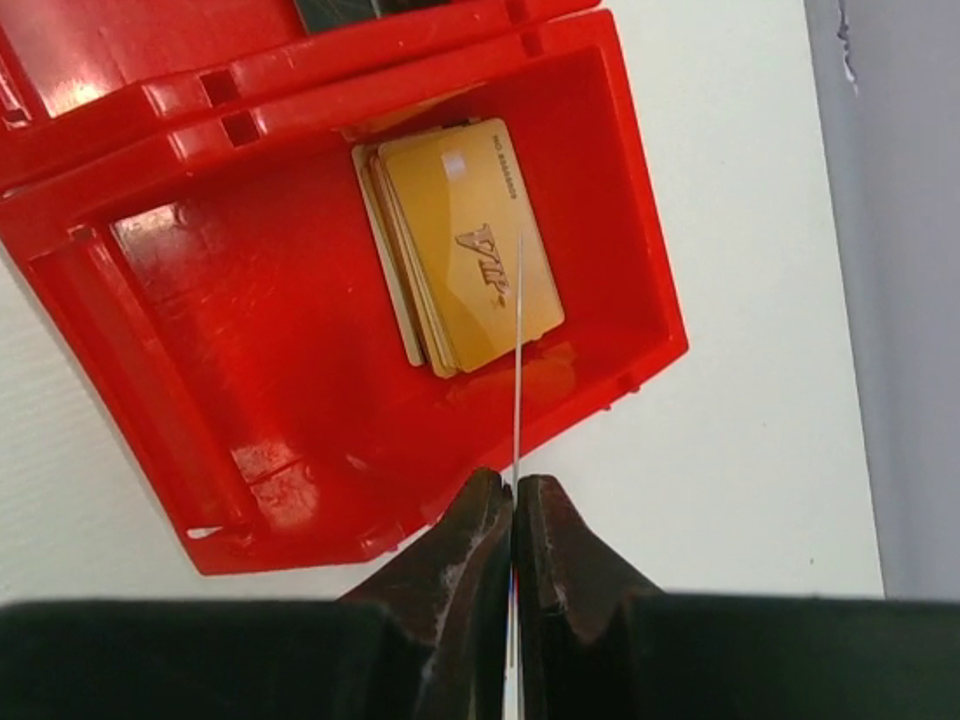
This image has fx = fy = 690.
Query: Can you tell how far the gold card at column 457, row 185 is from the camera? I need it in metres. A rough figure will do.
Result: 0.25
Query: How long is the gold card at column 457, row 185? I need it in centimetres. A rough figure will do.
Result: 9
